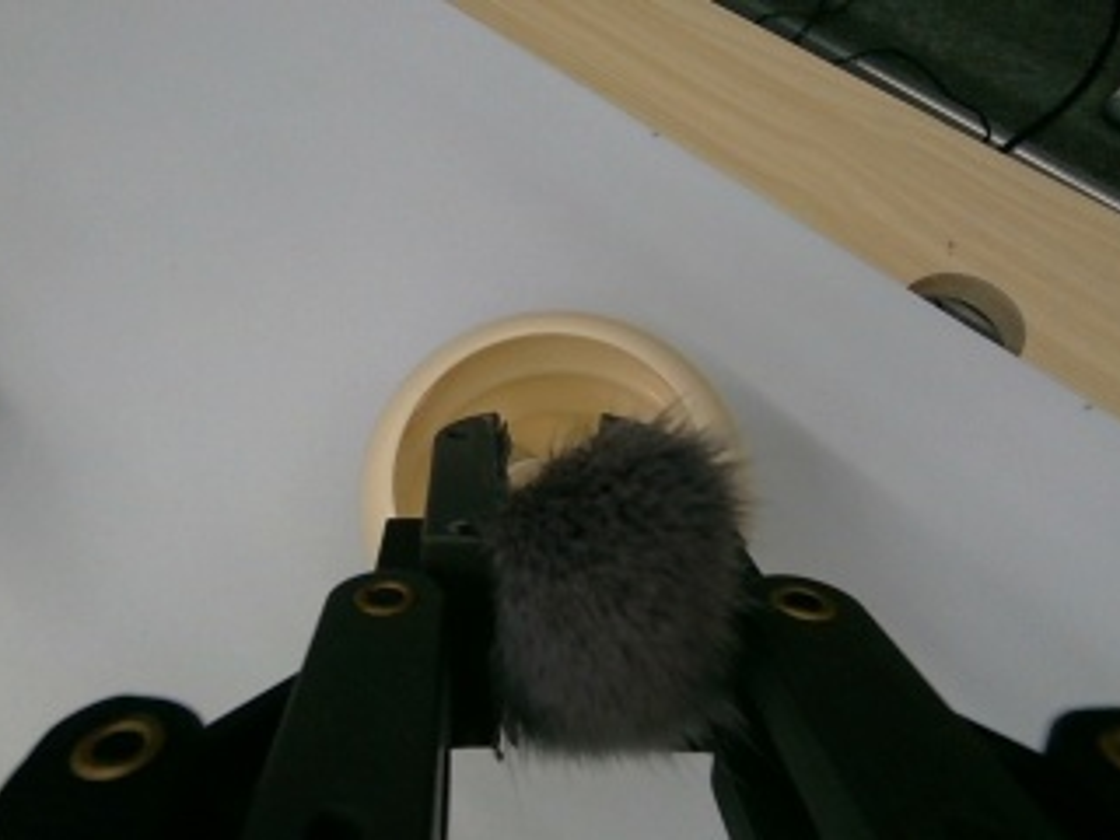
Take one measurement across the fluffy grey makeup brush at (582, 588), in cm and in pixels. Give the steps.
Physical size ≈ 2.3 cm
Edge pixels: (493, 591), (738, 583)
Size in pixels = √((738 - 493)² + (591 - 583)²) = 245 px
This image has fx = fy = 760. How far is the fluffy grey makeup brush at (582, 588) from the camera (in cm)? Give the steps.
Distance from the camera = focal length · physical size / size in pixels = 760 · 2.3 / 245 = 7.1 cm
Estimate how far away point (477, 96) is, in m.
0.37
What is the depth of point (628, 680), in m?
0.07
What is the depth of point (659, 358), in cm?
19.7
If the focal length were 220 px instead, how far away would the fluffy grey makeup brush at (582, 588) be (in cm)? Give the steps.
Distance from the camera = focal length · physical size / size in pixels = 220 · 2.3 / 245 = 2.1 cm
